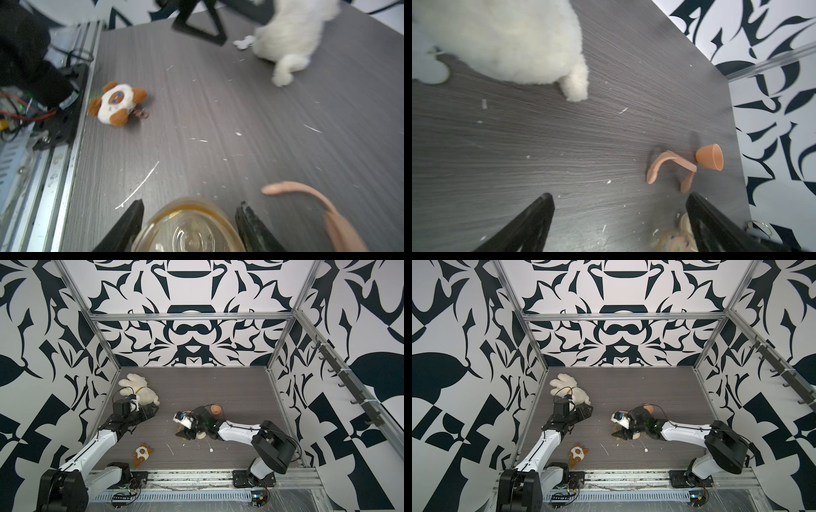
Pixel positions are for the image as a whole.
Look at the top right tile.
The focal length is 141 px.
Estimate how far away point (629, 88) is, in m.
0.280
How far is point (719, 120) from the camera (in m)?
0.553
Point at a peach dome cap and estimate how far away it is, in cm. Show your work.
Pixel: (710, 157)
Endpoints: (697, 161), (722, 156)
Size in the image = √((722 − 697)² + (161 − 156)²) = 25 px
Real size ≈ 6.5 cm
Distance from the camera = focal length × real size / size in the image = 141 × 6.5 / 25 = 36.7 cm
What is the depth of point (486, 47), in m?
0.089
